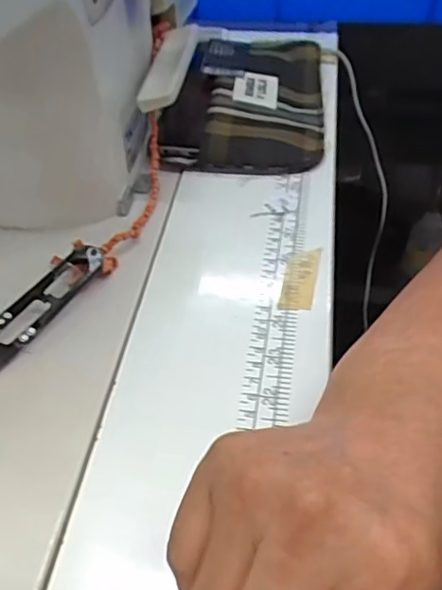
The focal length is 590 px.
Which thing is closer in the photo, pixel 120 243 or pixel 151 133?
pixel 120 243

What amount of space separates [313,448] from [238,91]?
0.35m

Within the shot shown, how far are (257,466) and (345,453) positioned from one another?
31mm

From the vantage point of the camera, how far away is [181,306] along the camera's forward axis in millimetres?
330

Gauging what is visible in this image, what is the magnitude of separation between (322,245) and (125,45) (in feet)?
0.56

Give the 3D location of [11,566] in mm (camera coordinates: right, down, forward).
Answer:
(-82, 107, 232)

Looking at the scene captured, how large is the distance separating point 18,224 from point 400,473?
0.29 metres

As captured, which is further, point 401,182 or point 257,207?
point 401,182

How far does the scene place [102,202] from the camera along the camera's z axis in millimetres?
381

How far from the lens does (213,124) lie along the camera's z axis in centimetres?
43.9

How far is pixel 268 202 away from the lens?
0.40 meters

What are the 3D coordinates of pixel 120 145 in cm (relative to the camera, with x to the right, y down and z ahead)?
(-6.3, -9.5, 38.0)

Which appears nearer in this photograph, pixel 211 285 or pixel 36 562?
pixel 36 562

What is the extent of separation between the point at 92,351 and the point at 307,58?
36.5cm

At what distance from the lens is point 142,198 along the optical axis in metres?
0.40

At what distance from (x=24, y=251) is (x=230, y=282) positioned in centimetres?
13.2

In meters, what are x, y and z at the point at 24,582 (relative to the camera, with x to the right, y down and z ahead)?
(-0.076, 0.111, 0.227)

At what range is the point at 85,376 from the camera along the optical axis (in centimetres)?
30.3

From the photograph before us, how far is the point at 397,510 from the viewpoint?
161 millimetres

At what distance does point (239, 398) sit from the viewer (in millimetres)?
286

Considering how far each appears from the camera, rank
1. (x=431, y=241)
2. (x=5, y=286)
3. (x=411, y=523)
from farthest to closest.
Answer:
(x=431, y=241)
(x=5, y=286)
(x=411, y=523)

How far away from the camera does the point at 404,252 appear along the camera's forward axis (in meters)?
1.02

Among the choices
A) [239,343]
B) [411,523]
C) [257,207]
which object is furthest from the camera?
[257,207]
